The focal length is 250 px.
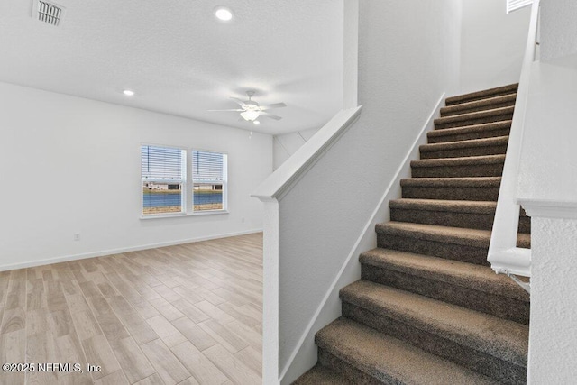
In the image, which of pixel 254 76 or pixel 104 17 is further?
pixel 254 76

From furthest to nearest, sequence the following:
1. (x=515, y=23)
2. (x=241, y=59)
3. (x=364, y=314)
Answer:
(x=515, y=23) → (x=241, y=59) → (x=364, y=314)

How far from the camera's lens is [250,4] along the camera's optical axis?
2.21 m

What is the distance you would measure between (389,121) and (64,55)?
12.2 feet

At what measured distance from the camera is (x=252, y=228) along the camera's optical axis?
22.8 feet

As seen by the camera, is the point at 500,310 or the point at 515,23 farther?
the point at 515,23

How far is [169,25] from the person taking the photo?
2473 mm

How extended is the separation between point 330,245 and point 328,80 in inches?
117

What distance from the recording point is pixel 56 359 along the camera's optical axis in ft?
5.91

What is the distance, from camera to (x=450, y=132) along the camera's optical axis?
2475 millimetres

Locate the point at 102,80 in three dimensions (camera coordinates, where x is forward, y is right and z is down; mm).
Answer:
(3668, -2698, -1620)

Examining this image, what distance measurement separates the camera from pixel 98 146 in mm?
4500

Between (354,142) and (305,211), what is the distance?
2.21 feet

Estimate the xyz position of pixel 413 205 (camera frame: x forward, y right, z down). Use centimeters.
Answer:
(191, 94, 10)

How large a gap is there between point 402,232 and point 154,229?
16.3 ft

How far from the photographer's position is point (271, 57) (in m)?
3.08

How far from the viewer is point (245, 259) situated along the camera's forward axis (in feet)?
14.3

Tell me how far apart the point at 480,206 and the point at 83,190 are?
5503 millimetres

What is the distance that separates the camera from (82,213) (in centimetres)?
436

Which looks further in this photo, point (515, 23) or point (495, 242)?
point (515, 23)

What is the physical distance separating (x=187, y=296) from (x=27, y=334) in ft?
4.15

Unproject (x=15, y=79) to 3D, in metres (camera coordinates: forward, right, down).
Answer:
(3.62, -3.90, -1.61)

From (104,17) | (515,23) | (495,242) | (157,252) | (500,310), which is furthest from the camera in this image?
(157,252)
